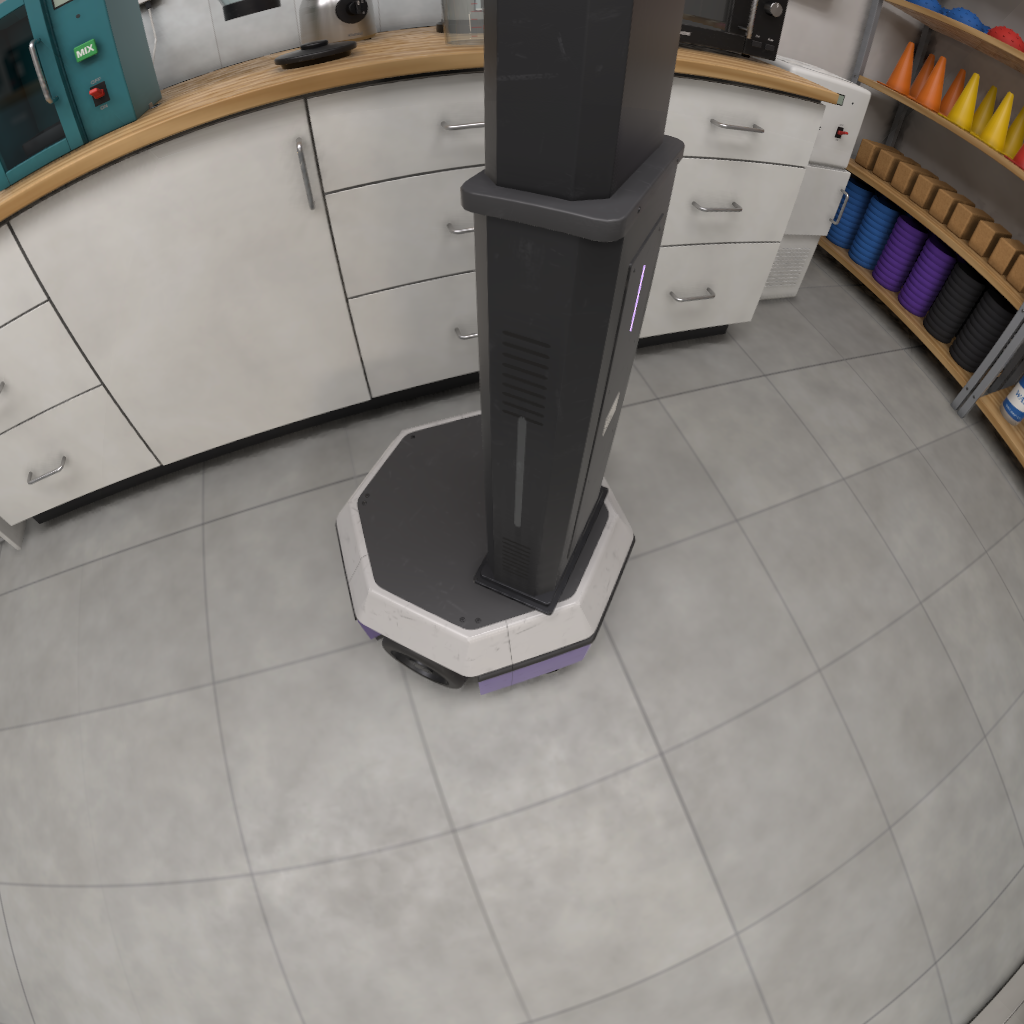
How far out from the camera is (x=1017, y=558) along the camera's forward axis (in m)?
1.084

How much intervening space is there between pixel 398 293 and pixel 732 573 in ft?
2.996

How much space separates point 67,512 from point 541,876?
59.49 inches

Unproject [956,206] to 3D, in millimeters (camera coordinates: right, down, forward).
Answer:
(1561, -1073, 1135)

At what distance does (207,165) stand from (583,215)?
0.722 m

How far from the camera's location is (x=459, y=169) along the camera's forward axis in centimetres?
77.8

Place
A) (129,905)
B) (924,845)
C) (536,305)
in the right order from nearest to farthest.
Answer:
(536,305) < (129,905) < (924,845)

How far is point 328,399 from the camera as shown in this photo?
112.1 cm

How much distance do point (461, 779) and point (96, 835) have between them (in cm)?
82.6

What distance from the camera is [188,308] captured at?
794 mm

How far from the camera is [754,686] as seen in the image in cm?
93.5

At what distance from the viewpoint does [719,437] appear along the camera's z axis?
4.182 feet

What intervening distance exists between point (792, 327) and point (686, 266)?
2.302ft

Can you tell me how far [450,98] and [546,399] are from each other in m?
0.639

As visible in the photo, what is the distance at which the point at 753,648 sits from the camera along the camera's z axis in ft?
3.210

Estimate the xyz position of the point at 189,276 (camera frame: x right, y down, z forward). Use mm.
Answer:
(-576, -420, 745)

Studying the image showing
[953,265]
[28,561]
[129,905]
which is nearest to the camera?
[129,905]

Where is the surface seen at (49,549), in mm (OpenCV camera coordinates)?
(-1291, 105, 1055)

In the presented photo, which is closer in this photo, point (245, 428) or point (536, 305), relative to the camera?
point (536, 305)

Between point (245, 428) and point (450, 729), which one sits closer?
point (450, 729)

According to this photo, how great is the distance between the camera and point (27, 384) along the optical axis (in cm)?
72.1

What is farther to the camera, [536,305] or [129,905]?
[129,905]

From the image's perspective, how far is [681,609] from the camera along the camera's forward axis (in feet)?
3.367
